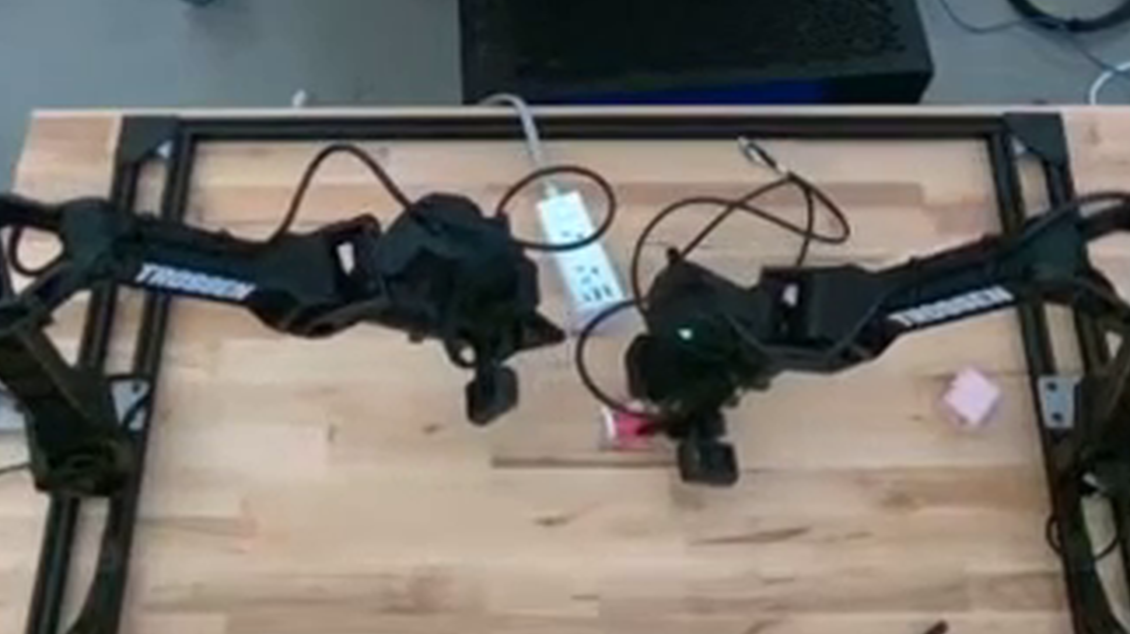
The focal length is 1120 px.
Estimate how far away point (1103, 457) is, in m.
0.911
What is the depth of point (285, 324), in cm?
84.3
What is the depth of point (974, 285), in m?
0.742
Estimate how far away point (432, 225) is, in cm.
84.3
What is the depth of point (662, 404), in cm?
91.6
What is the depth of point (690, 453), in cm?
93.7
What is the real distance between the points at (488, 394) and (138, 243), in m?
0.306
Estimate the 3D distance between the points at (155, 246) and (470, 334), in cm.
28.6
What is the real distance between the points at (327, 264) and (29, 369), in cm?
22.4
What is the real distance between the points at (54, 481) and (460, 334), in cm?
36.3
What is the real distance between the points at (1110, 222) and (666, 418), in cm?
40.0
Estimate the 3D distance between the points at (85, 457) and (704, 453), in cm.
51.2
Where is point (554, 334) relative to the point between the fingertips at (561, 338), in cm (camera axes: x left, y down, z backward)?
0.6, -0.4, 1.5
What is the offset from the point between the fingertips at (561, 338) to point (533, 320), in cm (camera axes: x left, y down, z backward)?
2.5, -1.7, 2.6
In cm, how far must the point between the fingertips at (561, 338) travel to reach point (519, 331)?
7.6
